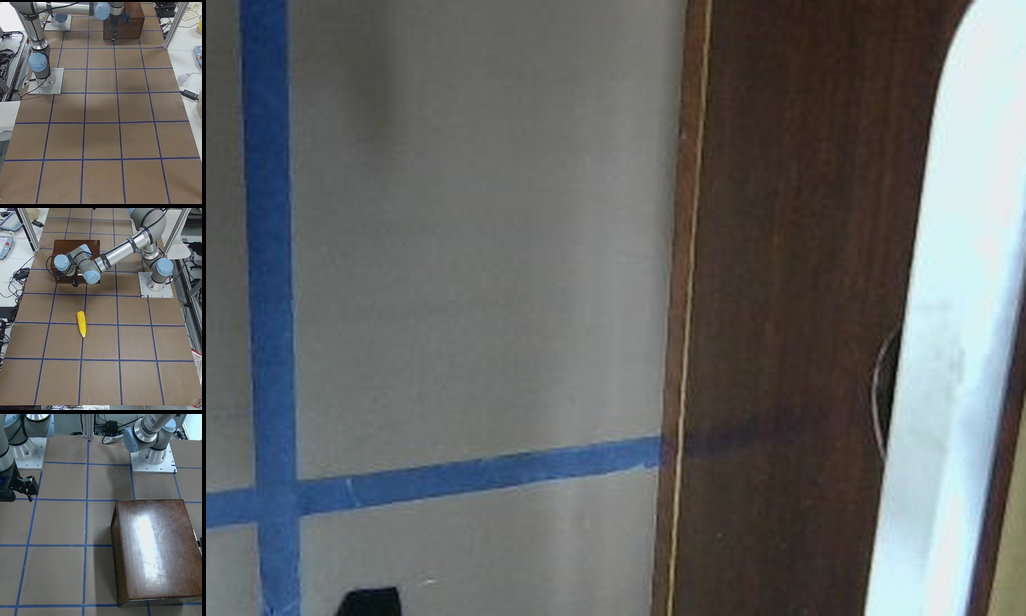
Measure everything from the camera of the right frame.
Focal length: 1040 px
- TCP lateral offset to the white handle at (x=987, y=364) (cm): right by 3.1
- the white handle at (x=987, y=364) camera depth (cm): 12.7
